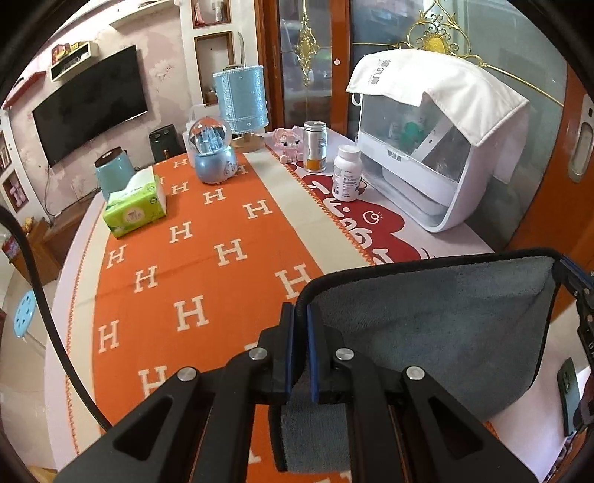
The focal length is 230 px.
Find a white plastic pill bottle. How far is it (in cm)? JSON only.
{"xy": [347, 173], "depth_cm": 37.4}
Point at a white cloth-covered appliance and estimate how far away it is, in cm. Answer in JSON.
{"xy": [438, 149], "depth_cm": 26.4}
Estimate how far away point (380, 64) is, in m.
0.275
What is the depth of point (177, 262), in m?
0.328
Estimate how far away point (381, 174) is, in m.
0.421
